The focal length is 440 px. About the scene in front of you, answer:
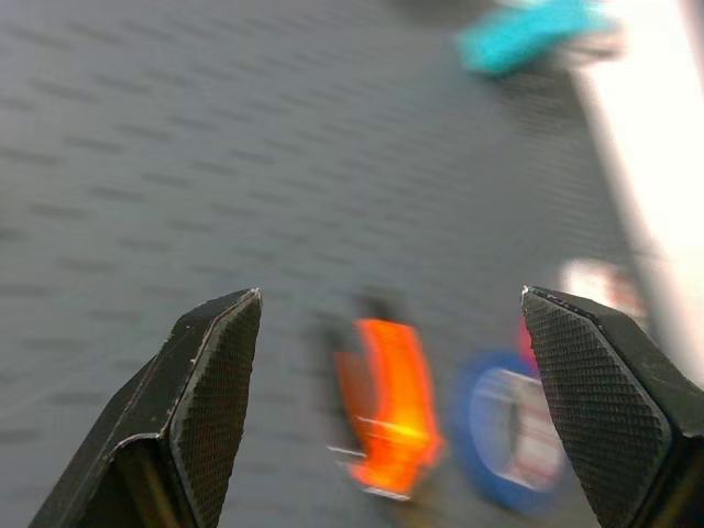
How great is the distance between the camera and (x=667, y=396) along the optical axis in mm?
62

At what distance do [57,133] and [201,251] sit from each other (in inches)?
3.61

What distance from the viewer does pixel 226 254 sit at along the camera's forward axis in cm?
25.7

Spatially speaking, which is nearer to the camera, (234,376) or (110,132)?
(234,376)

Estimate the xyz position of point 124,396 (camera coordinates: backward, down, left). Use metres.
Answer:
(-0.065, 0.020, 0.034)

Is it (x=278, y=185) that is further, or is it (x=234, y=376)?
(x=278, y=185)

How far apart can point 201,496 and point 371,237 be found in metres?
0.269

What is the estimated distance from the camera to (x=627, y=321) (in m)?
0.078

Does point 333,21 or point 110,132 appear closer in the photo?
point 110,132

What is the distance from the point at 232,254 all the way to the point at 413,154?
0.195 meters

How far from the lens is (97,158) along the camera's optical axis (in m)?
0.227

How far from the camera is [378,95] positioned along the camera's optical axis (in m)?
0.366

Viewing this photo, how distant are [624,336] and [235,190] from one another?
0.235 metres

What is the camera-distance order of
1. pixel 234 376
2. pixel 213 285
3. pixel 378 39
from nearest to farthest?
pixel 234 376, pixel 213 285, pixel 378 39

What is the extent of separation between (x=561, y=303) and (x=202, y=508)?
0.077m

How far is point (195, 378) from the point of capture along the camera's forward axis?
0.067 m

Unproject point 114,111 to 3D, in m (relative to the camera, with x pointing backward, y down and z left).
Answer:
(-0.236, -0.084, 0.128)

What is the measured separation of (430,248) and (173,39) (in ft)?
0.780

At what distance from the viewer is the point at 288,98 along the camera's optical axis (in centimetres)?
30.7

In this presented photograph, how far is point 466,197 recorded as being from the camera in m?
0.414

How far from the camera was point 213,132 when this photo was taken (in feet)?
0.879

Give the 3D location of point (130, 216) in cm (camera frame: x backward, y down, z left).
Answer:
(-23.1, -2.6, 11.7)

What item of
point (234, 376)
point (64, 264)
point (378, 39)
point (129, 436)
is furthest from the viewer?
point (378, 39)
